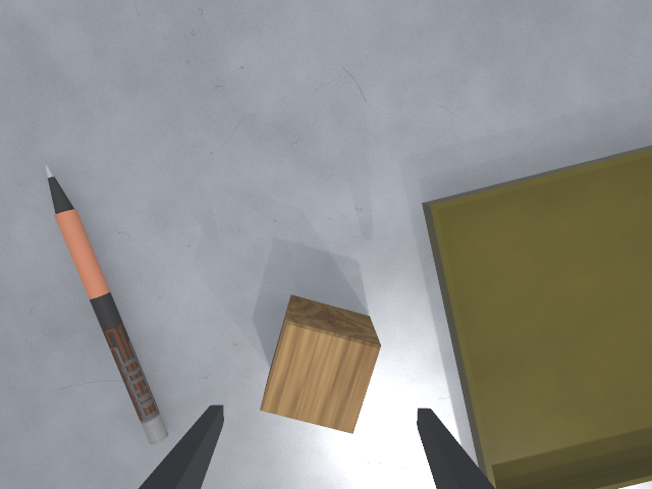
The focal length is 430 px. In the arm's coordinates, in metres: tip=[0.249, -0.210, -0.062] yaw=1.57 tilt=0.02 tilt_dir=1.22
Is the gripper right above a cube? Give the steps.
Cube: pixel (321, 365)
Where the gripper would land: (319, 372)
Error right in the picture ≈ 0.001 m
Error up in the picture ≈ 0.003 m
Picture right, in the arm's axes = (cos(yaw), sin(yaw)) = (cos(1.57), sin(1.57)) = (0.001, 1.000)
Picture up, in the arm's axes = (-sin(yaw), cos(yaw)) = (-1.000, 0.001)
Move = error right * picture right + error up * picture up = 0.001 * (0.001, 1.000) + 0.003 * (-1.000, 0.001) = (-0.003, 0.001) m
Target = tip + move = (0.249, -0.210) + (-0.003, 0.001) = (0.246, -0.209) m
Length of the move = sqrt((-0.003)^2 + 0.001^2) = 0.003 m
Lined up (within 0.02 m)? 0.003 < 0.02, so yes
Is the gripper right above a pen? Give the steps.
Pen: pixel (107, 313)
Where the gripper would land: (319, 372)
Error right in the picture ≈ -0.098 m
Error up in the picture ≈ 0.014 m
Picture right, in the arm's axes = (cos(yaw), sin(yaw)) = (cos(1.57), sin(1.57)) = (0.001, 1.000)
Picture up, in the arm's axes = (-sin(yaw), cos(yaw)) = (-1.000, 0.001)
Move = error right * picture right + error up * picture up = -0.098 * (0.001, 1.000) + 0.014 * (-1.000, 0.001) = (-0.014, -0.098) m
Target = tip + move = (0.249, -0.210) + (-0.014, -0.098) = (0.235, -0.308) m
Length of the move = sqrt((-0.014)^2 + (-0.098)^2) = 0.099 m
Lined up (within 0.02 m)? 0.099 >= 0.02, so no
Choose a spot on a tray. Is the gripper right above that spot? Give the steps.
Tray: pixel (553, 321)
Where the gripper would land: (319, 372)
Error right in the picture ≈ 0.115 m
Error up in the picture ≈ 0.010 m
Picture right, in the arm's axes = (cos(yaw), sin(yaw)) = (cos(1.57), sin(1.57)) = (0.001, 1.000)
Picture up, in the arm's axes = (-sin(yaw), cos(yaw)) = (-1.000, 0.001)
Move = error right * picture right + error up * picture up = 0.115 * (0.001, 1.000) + 0.010 * (-1.000, 0.001) = (-0.010, 0.115) m
Target = tip + move = (0.249, -0.210) + (-0.010, 0.115) = (0.239, -0.095) m
Length of the move = sqrt((-0.010)^2 + 0.115^2) = 0.115 m
Lined up (within 0.02 m)? 0.115 >= 0.02, so no
